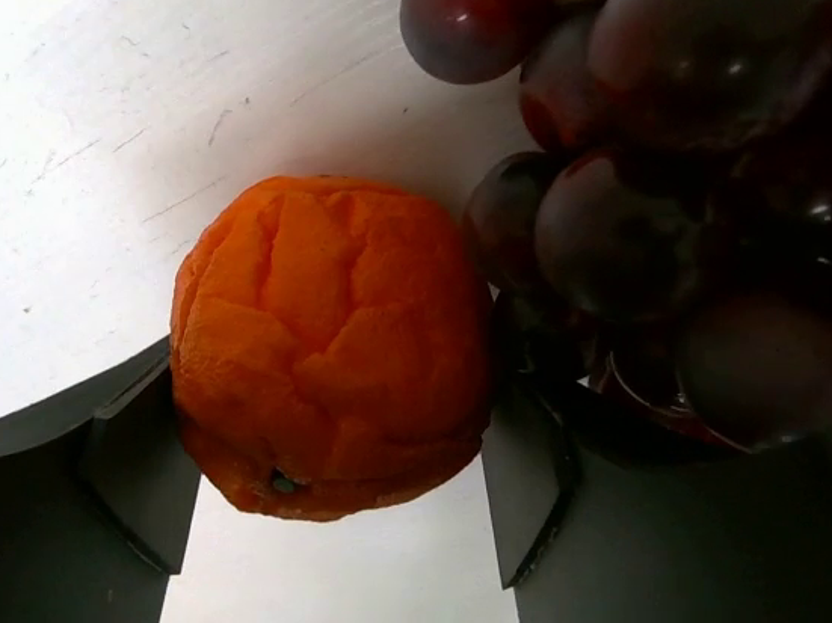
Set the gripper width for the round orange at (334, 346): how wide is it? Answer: 5 cm
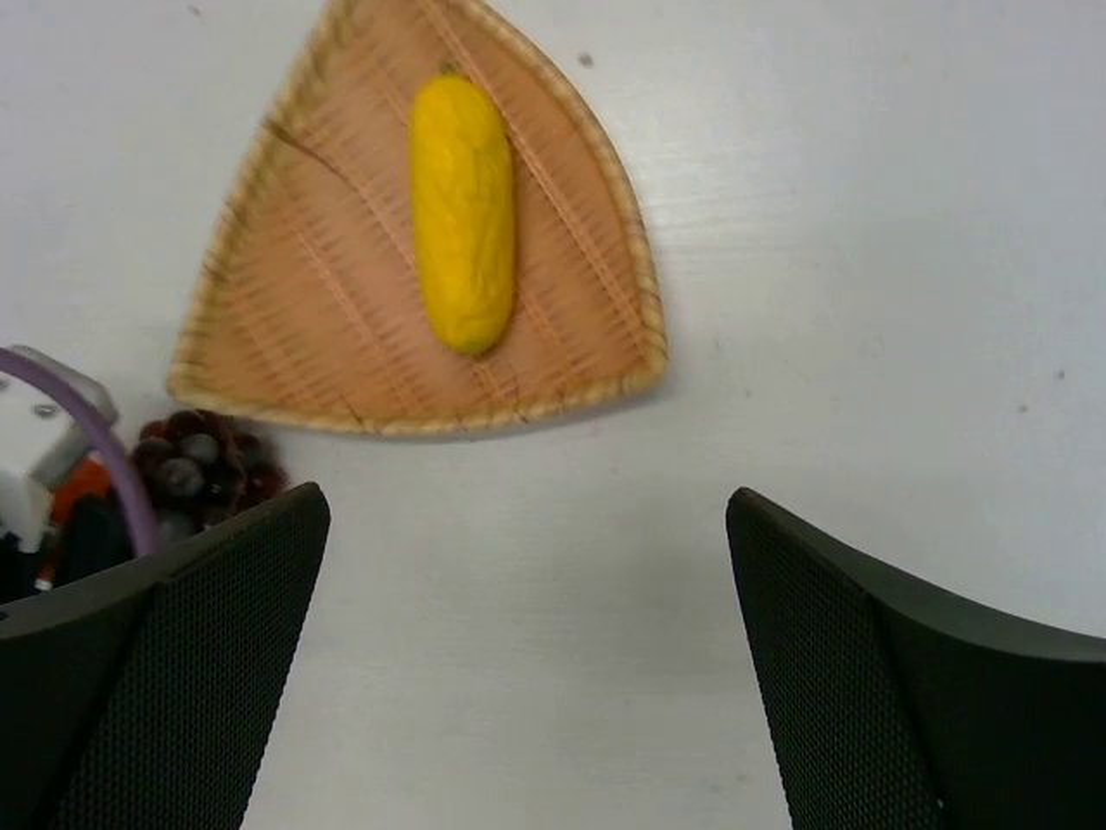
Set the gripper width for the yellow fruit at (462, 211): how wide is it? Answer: 5 cm
